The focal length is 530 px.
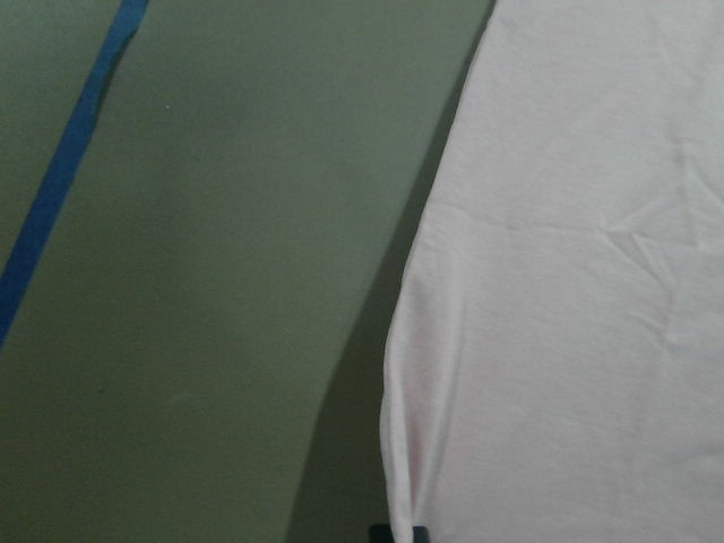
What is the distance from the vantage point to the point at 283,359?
0.19 meters

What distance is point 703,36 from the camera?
221 millimetres

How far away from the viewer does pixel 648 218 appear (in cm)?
20.6

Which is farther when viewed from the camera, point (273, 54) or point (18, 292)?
point (273, 54)

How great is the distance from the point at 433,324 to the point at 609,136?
0.10 meters

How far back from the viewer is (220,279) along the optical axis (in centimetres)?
19.1

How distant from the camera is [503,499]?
18.4cm

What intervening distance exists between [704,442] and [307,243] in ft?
0.54

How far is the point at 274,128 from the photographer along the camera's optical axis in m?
0.20

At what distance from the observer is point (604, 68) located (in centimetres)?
21.5

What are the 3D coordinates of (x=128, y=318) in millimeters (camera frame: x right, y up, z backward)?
(-83, -16, -187)

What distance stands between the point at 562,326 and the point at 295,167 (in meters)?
0.12

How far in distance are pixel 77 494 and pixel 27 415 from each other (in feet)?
0.10

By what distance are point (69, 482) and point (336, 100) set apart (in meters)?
0.17

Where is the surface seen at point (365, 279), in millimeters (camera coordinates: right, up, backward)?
(1, -2, -194)

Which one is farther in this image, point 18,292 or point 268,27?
point 268,27

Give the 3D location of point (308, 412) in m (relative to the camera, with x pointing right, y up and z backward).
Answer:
(-0.019, -0.048, -0.185)

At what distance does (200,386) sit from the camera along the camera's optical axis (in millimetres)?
184

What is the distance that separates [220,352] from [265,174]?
6.8 centimetres

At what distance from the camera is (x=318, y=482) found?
18.1 cm

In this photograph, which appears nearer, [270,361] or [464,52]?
[270,361]
